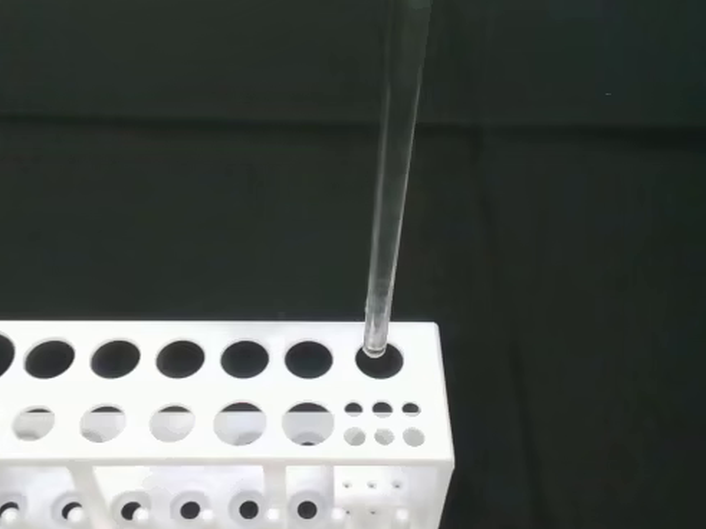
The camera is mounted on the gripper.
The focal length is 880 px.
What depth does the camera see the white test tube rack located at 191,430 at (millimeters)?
381 mm
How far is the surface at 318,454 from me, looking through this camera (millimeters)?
370 mm
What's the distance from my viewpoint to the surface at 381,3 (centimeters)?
74.6 cm
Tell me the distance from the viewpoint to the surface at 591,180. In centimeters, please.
61.9 cm
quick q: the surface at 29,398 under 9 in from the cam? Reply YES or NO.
NO
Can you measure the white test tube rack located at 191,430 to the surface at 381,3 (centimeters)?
47.9 cm
